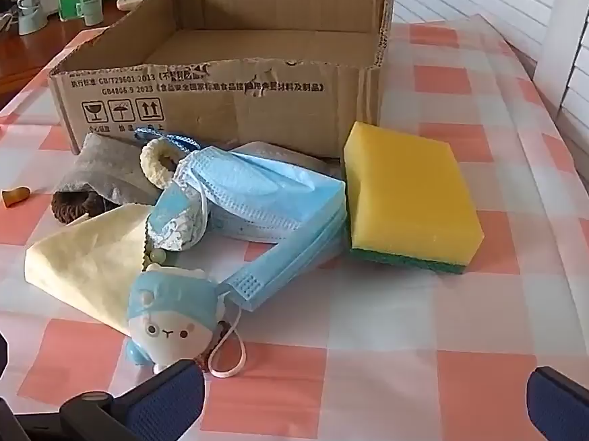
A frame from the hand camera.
Set the gripper width for the yellow sponge near (x=408, y=198): how wide is it?
A) 7 cm
B) 5 cm
A

the beige cloth near (x=86, y=265) or the cardboard box near (x=247, y=71) nearer to camera
A) the beige cloth
B) the cardboard box
A

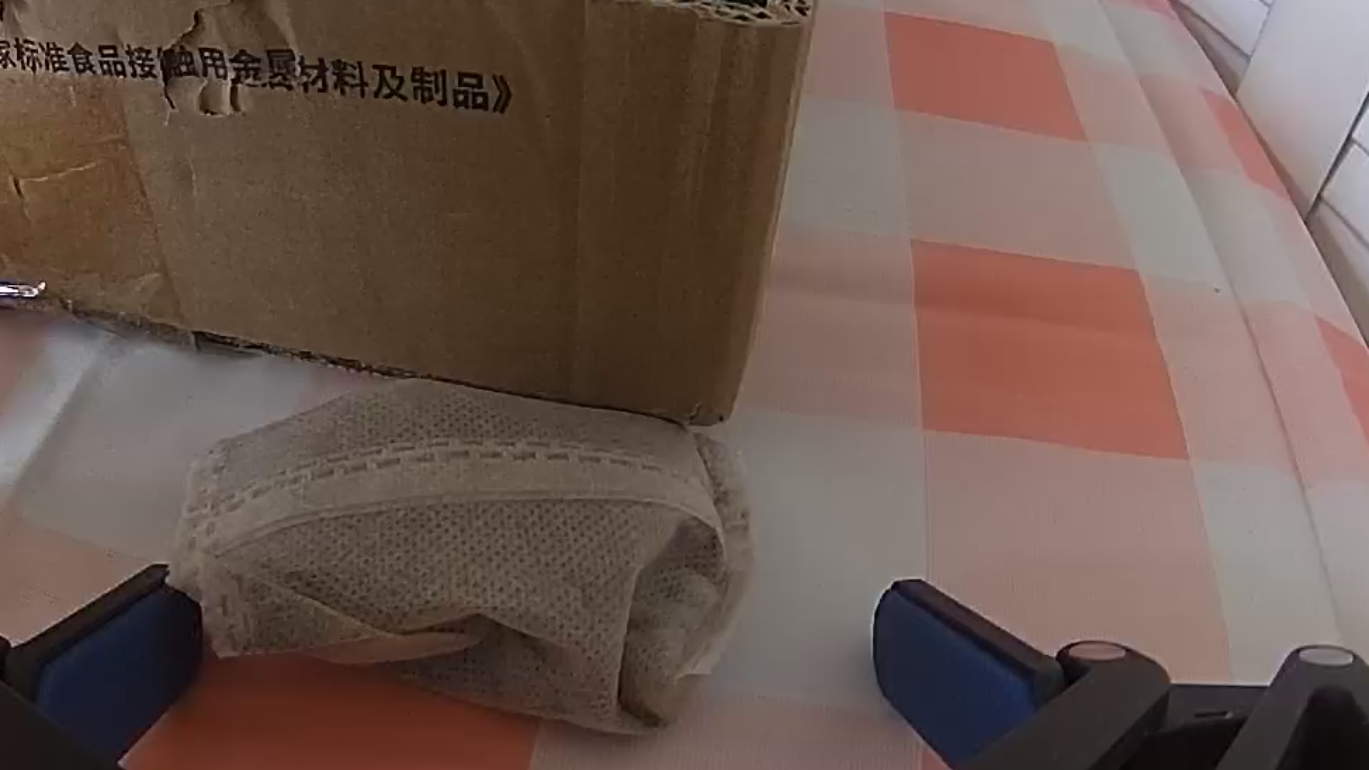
Set the gripper width for the grey cloth near (x=548, y=561): how wide is it?
A) 9 cm
B) 6 cm
C) 4 cm
C

